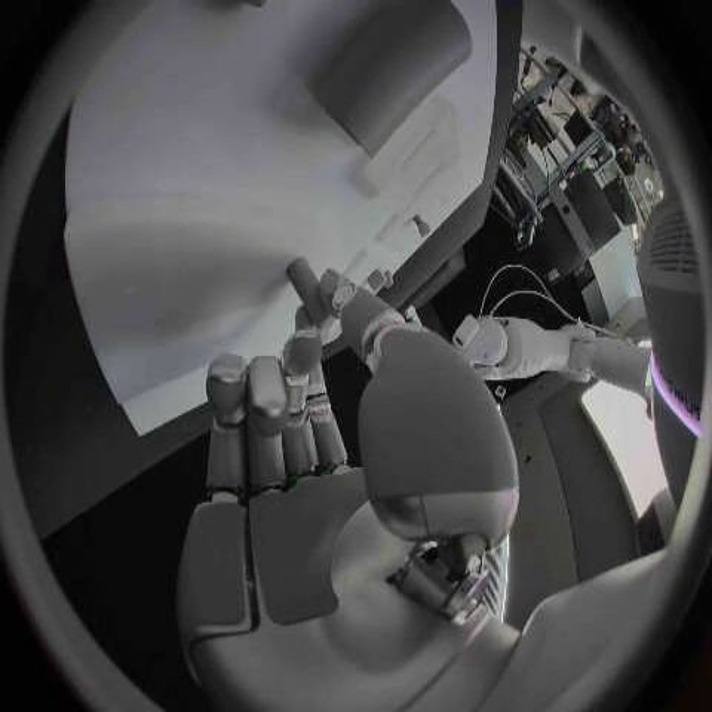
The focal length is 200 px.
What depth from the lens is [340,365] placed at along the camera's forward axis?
0.942 m

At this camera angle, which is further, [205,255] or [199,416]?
[199,416]

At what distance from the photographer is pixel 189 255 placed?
0.242ft

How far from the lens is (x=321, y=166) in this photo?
0.292 feet

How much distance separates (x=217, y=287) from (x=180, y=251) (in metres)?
0.035

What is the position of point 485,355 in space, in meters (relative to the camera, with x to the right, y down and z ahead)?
(0.267, 0.002, 0.341)

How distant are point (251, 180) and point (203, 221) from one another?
1.05 inches

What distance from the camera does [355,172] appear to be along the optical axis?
0.106 meters

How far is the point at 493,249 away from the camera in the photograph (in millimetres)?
2125

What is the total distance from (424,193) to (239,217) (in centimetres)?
17.0

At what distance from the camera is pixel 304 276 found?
0.409ft

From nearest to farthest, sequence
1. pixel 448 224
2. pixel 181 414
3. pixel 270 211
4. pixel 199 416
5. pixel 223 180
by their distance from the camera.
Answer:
pixel 223 180 < pixel 270 211 < pixel 181 414 < pixel 199 416 < pixel 448 224

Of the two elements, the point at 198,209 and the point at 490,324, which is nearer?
the point at 198,209

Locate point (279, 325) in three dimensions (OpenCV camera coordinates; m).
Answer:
(-0.075, -0.024, 0.202)

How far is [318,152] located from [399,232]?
151 mm

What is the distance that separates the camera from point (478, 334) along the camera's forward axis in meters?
0.345

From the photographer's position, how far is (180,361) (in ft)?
0.386

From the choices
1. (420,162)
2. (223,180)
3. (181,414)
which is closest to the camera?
(223,180)

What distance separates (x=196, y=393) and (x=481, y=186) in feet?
1.601

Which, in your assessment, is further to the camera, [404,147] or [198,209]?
[404,147]

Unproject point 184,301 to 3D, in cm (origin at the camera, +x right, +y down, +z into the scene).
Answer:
(-9.7, -2.4, 9.0)

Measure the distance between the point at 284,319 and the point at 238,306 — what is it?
0.071 meters

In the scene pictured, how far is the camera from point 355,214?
0.468ft
